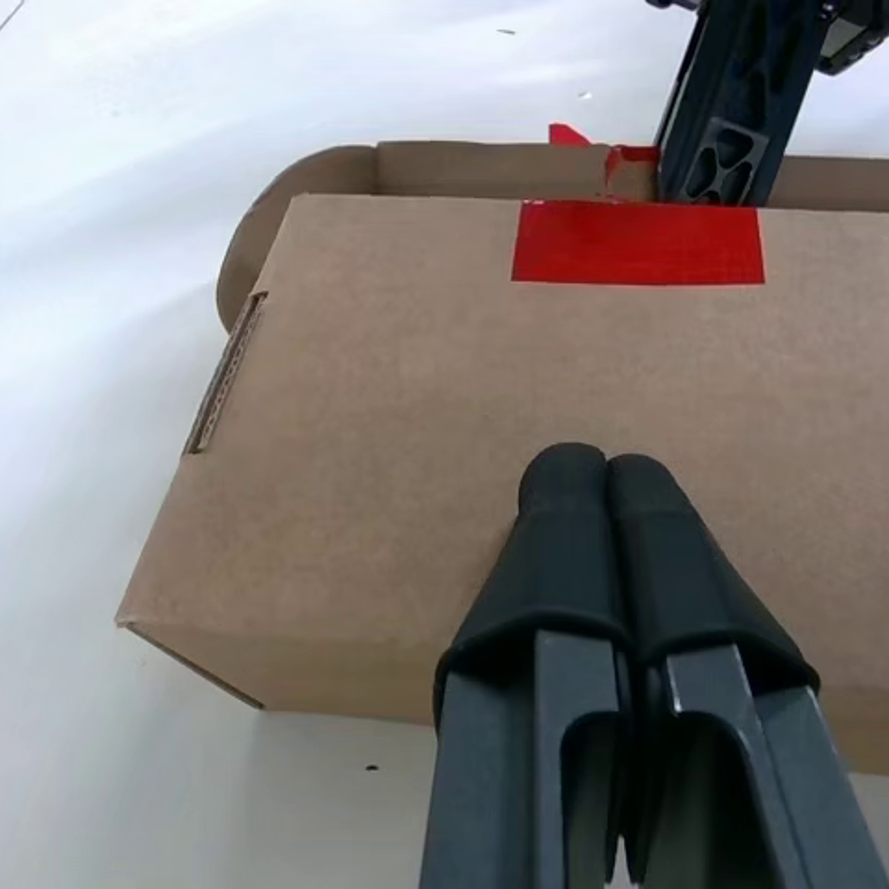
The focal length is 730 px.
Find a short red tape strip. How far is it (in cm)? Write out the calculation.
Position in the image: (636, 243)
Edge pixels: (518, 241), (762, 248)
Size in pixels = sqrt((762 - 518)^2 + (248 - 241)^2) = 244 px
Real size ≈ 4.3 cm
Distance from the camera = focal length * real size / size in pixels = 730 * 4.3 / 244 = 12.9 cm
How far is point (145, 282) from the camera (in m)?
0.234
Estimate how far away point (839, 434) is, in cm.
10.6
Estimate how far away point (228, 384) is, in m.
0.120
